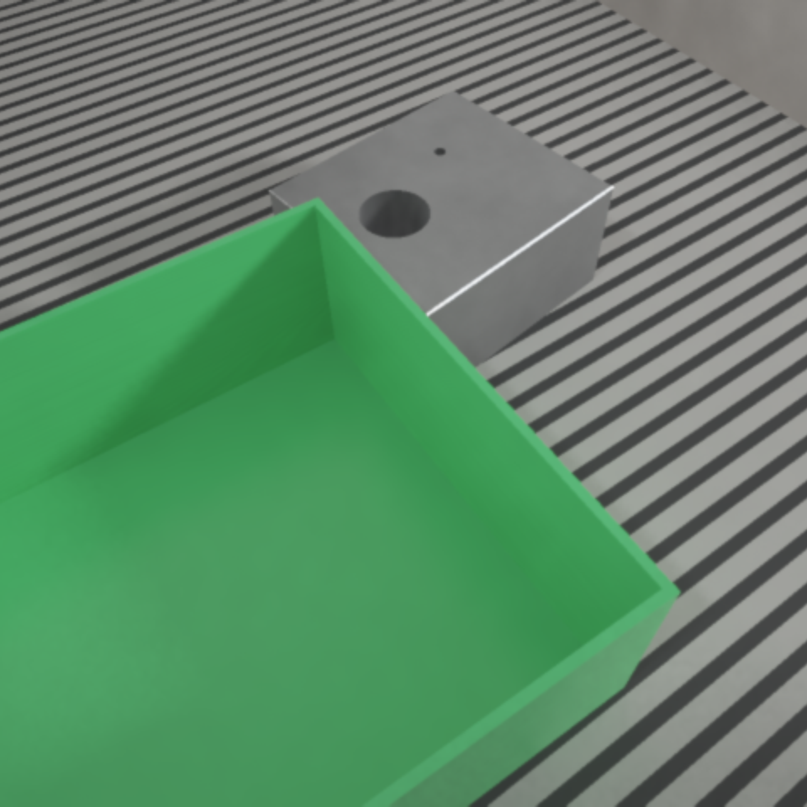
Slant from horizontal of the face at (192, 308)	90 deg
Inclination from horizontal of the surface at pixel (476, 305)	90 deg
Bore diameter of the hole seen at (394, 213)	3.6 cm
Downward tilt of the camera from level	53 deg
